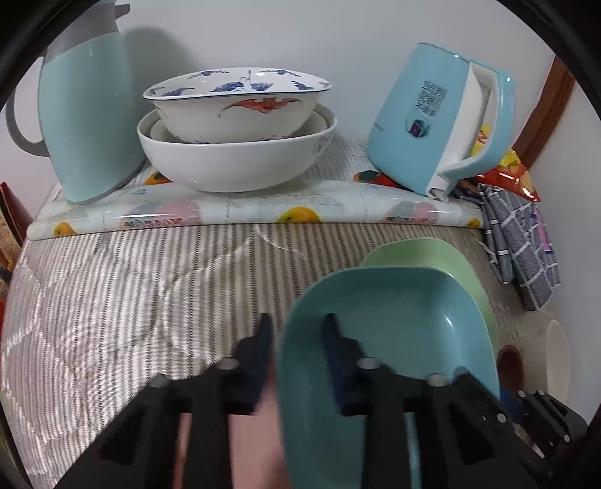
* **3D dist the fruit-print mat at [244, 211] to the green plate at [443, 256]:** 19.1 cm
* **pixel [478, 246] ↔ the blue electric kettle at [432, 120] distance:** 18.2 cm
* **pixel [368, 383] or the green plate at [443, 256] farther away:** the green plate at [443, 256]
* **the blue electric kettle at [432, 120] camera distance:** 18.9 cm
* **pixel [160, 234] observed depth:** 17.8 cm
* **range pixel [160, 234] to pixel [368, 383]:** 19.4 cm
* **range to pixel [369, 325]:** 12.3 cm
